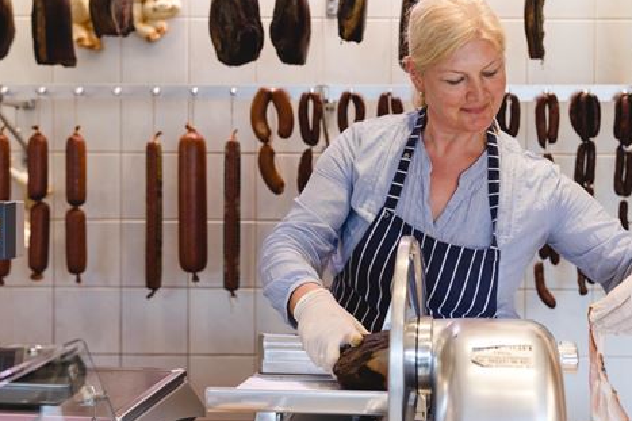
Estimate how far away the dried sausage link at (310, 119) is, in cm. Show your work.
Edges: (310, 92), (310, 146)
True size ≈ 19.9 cm
Apparent size = 146 - 92 = 54 px
Focal length ≈ 990 px
Distance from the camera = focal length * true size / apparent size = 990 * 19.9 / 54 = 364.8 cm
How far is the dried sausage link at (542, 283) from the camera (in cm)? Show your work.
Edges: (536, 262), (551, 309)
True size ≈ 18.5 cm
Apparent size = sqrt((551 - 536)^2 + (309 - 262)^2) = 49 px
Distance from the camera = focal length * true size / apparent size = 990 * 18.5 / 49 = 373.8 cm
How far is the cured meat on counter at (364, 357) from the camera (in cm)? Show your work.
Edges: (374, 332), (374, 391)
True size ≈ 9.2 cm
Apparent size = 391 - 332 = 59 px
Distance from the camera = focal length * true size / apparent size = 990 * 9.2 / 59 = 154.4 cm
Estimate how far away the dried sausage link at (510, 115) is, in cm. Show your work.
Edges: (516, 95), (504, 131)
True size ≈ 14.0 cm
Apparent size = sqrt((516 - 504)^2 + (131 - 95)^2) = 38 px
Distance from the camera = focal length * true size / apparent size = 990 * 14.0 / 38 = 364.7 cm
